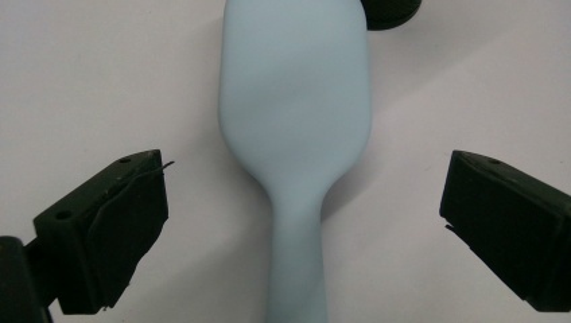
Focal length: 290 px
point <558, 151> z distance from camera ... 7 inches
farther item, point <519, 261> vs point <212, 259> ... point <212, 259>
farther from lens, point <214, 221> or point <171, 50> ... point <171, 50>
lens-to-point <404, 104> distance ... 7 inches
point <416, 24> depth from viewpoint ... 8 inches
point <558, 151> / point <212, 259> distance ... 8 inches
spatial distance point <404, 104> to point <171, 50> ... 6 inches
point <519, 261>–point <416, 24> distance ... 7 inches
